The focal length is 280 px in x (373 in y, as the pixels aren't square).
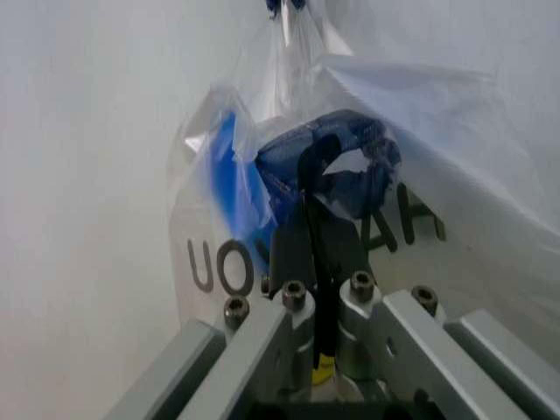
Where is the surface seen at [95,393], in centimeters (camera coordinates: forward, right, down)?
(43.9, -28.1, 21.1)

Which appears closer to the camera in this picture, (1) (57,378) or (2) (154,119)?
(2) (154,119)

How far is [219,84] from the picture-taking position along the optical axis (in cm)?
26.1

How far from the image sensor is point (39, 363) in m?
0.482

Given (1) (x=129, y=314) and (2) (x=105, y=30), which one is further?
(1) (x=129, y=314)

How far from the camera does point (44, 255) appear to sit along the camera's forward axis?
410 mm

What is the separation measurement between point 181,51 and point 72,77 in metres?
0.151

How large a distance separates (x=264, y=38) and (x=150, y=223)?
0.201 m

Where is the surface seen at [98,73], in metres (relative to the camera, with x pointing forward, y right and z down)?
(0.306, -0.193, -0.113)

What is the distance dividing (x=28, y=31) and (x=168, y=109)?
0.647 feet

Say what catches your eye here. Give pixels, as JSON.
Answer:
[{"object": "garbage bag", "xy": [328, 166]}]

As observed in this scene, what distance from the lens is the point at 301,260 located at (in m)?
0.105

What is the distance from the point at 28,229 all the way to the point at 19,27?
0.679 feet

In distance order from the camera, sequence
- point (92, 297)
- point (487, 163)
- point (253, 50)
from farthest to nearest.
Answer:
point (92, 297), point (253, 50), point (487, 163)

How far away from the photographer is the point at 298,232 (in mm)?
118

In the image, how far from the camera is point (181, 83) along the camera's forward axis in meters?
0.274

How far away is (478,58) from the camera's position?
19.5cm

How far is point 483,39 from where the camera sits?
192 millimetres
